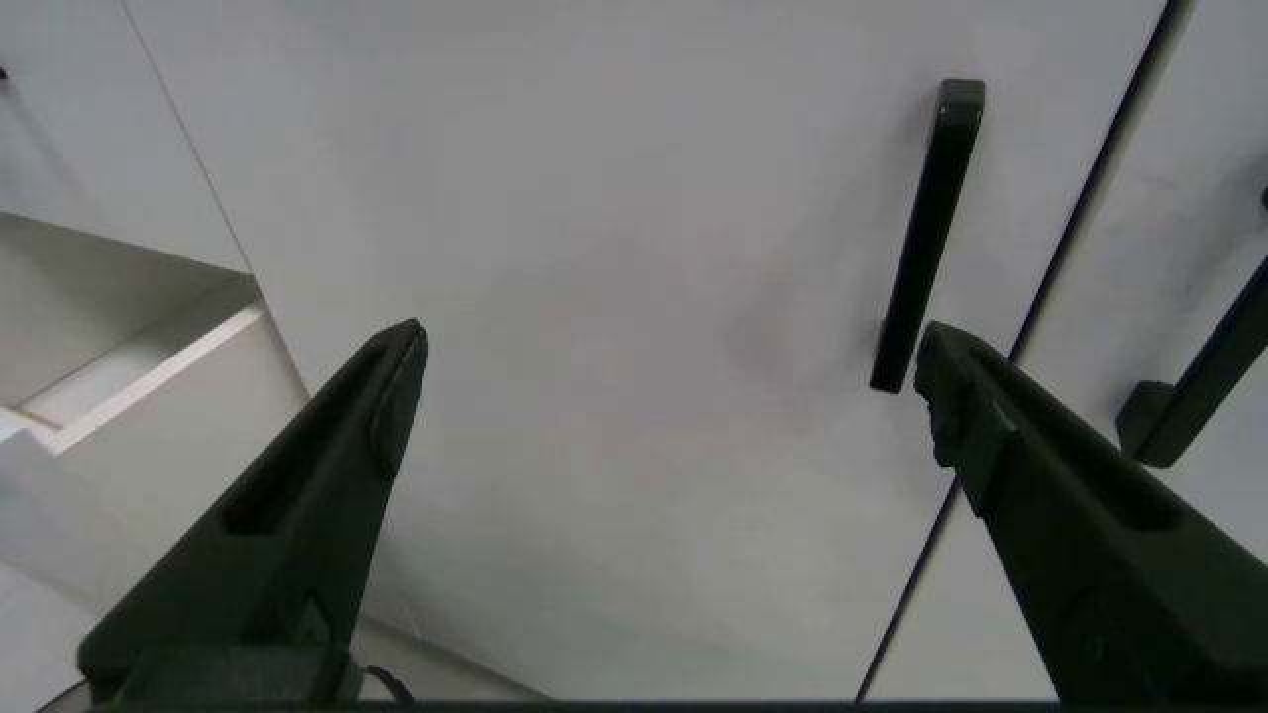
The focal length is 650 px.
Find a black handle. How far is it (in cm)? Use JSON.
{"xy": [961, 92], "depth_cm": 18.0}
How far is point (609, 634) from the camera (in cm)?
46.7
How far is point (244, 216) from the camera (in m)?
0.351
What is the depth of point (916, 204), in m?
0.194
